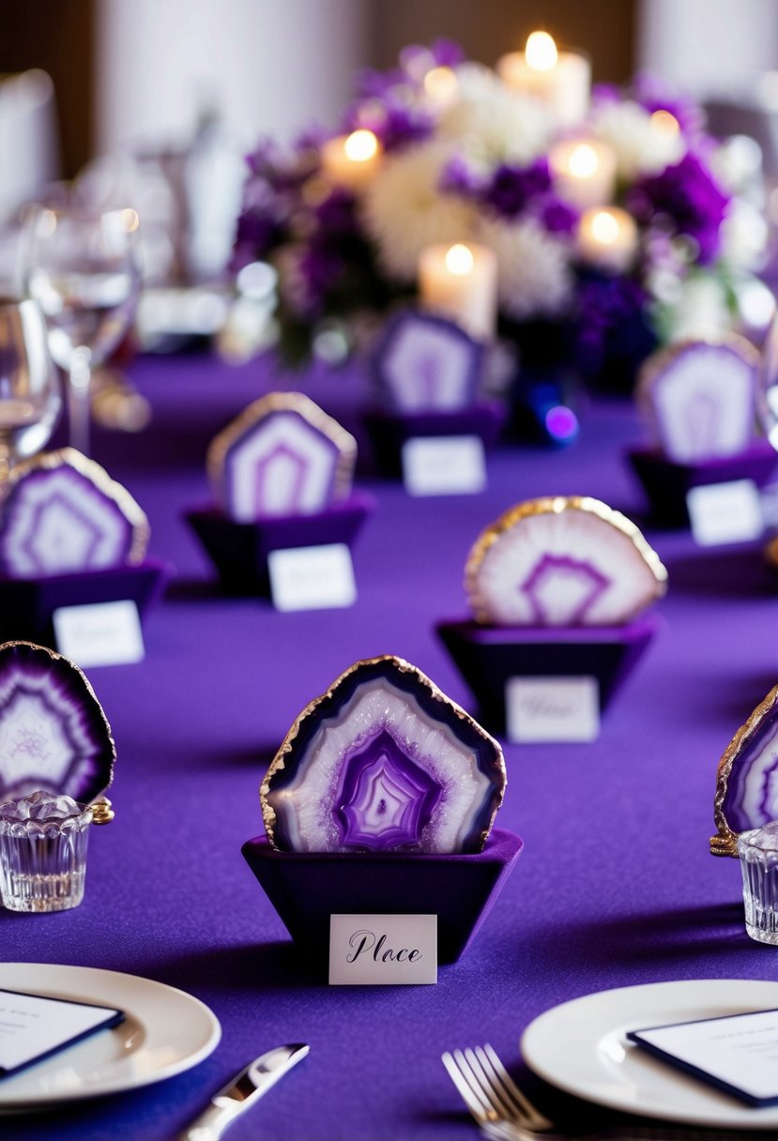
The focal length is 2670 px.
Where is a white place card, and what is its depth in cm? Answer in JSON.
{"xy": [384, 950], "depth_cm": 96.5}
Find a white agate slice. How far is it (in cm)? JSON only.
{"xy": [561, 567], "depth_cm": 124.5}
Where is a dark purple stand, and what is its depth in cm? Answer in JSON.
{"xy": [385, 888], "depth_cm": 96.5}
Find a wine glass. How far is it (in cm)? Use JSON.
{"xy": [81, 291], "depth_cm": 167.8}
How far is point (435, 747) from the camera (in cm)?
97.3
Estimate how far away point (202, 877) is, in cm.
107.5
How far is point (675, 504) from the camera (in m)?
1.680
